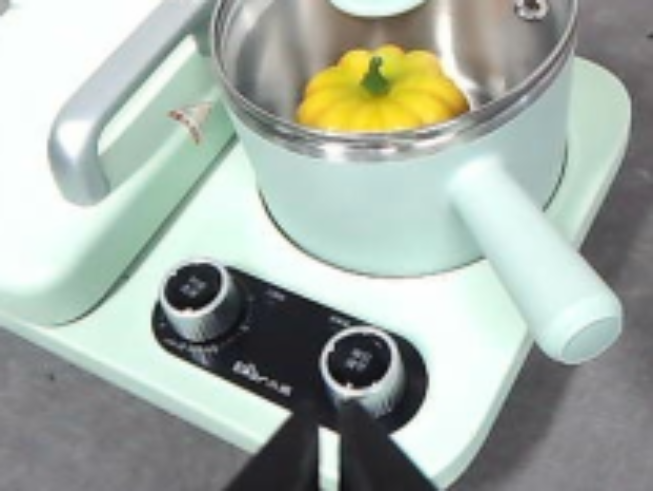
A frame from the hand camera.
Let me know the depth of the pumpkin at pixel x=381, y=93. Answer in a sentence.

The pumpkin at pixel x=381, y=93 is at a depth of 39.5 cm.

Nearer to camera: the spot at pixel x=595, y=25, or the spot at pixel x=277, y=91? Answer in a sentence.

Depth-wise, of the spot at pixel x=595, y=25 and the spot at pixel x=277, y=91, the nearer is the spot at pixel x=277, y=91.

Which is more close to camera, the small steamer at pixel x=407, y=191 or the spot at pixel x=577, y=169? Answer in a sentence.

The nearer to the camera, of the small steamer at pixel x=407, y=191 and the spot at pixel x=577, y=169, is the small steamer at pixel x=407, y=191.

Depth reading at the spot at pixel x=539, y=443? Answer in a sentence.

Measured from the camera, the spot at pixel x=539, y=443 is 40.8 cm away.

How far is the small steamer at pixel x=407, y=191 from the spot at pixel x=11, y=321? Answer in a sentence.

Taking depth into account, the small steamer at pixel x=407, y=191 and the spot at pixel x=11, y=321 are 20.7 cm apart.

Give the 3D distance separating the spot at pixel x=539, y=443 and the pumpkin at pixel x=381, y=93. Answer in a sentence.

The distance from the spot at pixel x=539, y=443 to the pumpkin at pixel x=381, y=93 is 17.2 cm.

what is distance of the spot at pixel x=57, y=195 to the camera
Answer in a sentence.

Judging by eye, the spot at pixel x=57, y=195 is 42.4 cm from the camera.

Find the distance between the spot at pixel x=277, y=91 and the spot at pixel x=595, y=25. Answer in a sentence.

The spot at pixel x=277, y=91 and the spot at pixel x=595, y=25 sit about 25.9 cm from each other.

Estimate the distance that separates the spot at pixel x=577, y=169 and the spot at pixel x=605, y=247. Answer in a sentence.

The Euclidean distance from the spot at pixel x=577, y=169 to the spot at pixel x=605, y=247 measures 5.7 cm.

